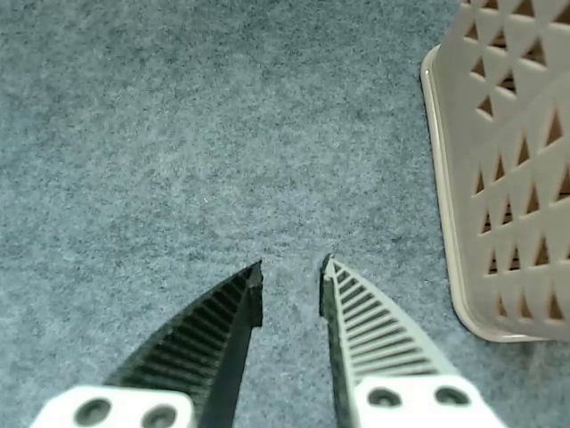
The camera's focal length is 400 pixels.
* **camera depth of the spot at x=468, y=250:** 17 cm
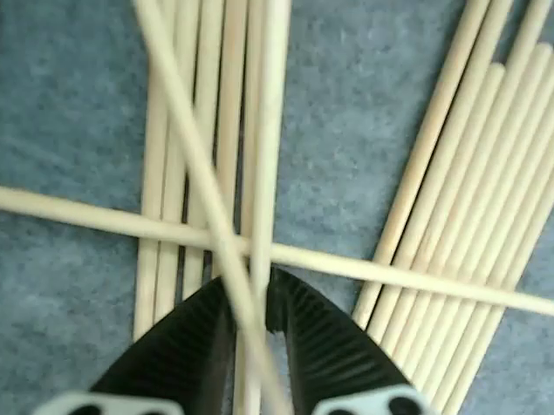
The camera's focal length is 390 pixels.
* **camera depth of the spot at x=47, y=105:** 12 cm
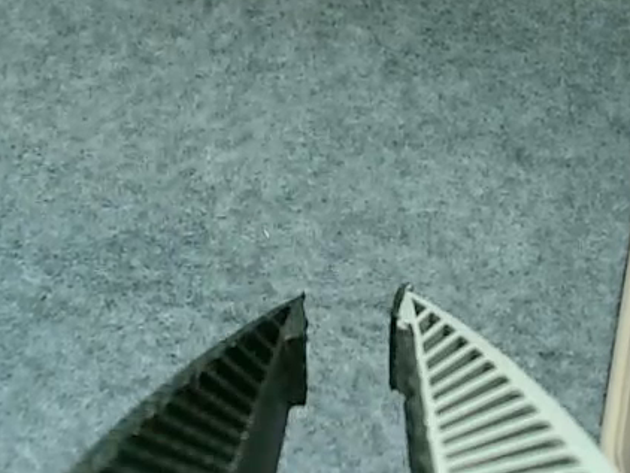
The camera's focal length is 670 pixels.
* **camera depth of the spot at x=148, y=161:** 21 cm
